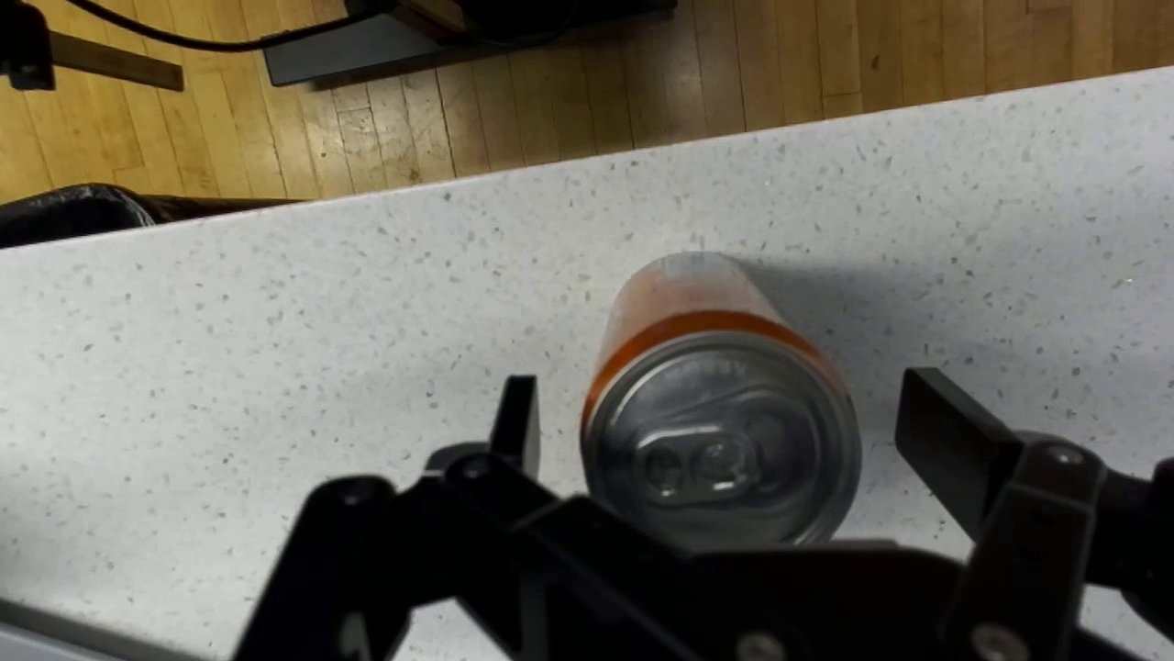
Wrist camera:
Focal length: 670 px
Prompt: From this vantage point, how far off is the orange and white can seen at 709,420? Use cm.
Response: Approx. 12.8 centimeters

